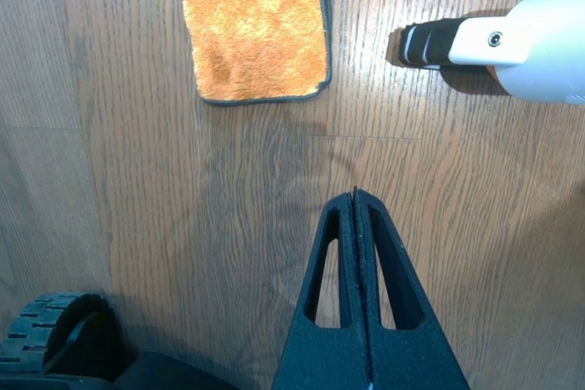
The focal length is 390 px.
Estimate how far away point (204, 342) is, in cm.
53.4
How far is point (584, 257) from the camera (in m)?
0.480
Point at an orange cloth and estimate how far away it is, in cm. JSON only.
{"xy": [259, 41], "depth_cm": 39.0}
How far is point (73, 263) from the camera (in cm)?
49.9
